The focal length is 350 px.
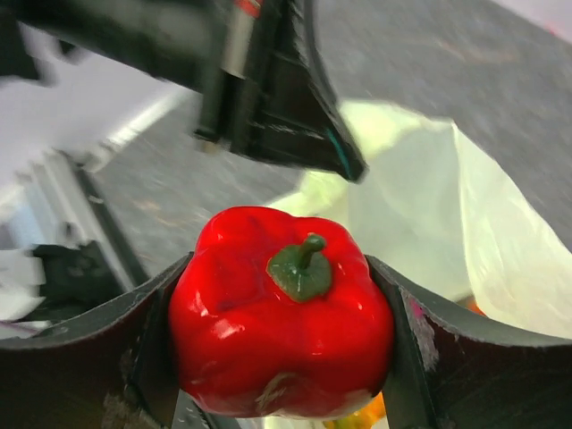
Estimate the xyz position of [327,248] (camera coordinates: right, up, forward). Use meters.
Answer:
(0.015, -0.011, 0.120)

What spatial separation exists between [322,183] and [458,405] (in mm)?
165

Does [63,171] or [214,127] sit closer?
[214,127]

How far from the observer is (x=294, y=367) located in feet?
0.301

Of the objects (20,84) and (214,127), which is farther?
(20,84)

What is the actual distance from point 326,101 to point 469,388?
0.531 ft

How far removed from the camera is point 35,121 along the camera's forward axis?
23.08 inches

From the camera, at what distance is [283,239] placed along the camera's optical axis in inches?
4.68

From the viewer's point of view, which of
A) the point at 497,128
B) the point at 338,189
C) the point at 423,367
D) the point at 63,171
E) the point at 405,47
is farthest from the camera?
the point at 63,171

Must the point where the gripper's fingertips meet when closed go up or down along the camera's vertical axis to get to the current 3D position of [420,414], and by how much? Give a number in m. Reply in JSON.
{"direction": "down", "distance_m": 0.029}

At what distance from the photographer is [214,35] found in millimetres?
158

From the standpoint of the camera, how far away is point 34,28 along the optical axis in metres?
0.186

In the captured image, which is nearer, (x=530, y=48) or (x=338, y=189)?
(x=338, y=189)

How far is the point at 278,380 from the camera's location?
0.305 ft

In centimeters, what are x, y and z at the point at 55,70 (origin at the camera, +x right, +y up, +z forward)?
(-36.1, 22.9, 54.6)

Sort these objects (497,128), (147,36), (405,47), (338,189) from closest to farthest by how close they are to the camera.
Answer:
(147,36)
(338,189)
(497,128)
(405,47)

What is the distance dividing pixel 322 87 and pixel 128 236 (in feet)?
1.499

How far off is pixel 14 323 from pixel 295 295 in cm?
41.4

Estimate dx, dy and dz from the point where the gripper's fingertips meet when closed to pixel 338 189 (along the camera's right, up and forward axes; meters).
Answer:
(0.036, 0.037, 0.074)

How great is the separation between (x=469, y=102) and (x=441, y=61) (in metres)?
0.086

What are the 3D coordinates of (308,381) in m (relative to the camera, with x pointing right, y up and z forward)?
(0.007, -0.045, 0.095)

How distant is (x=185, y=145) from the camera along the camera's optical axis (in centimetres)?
58.7

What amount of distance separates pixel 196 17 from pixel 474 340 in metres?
0.175

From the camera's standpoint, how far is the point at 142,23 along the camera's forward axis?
0.560ft

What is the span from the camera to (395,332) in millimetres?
104

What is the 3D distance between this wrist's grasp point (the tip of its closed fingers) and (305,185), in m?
0.087

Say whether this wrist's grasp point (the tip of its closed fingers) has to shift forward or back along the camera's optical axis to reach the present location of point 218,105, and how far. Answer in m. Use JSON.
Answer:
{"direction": "forward", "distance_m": 0.032}
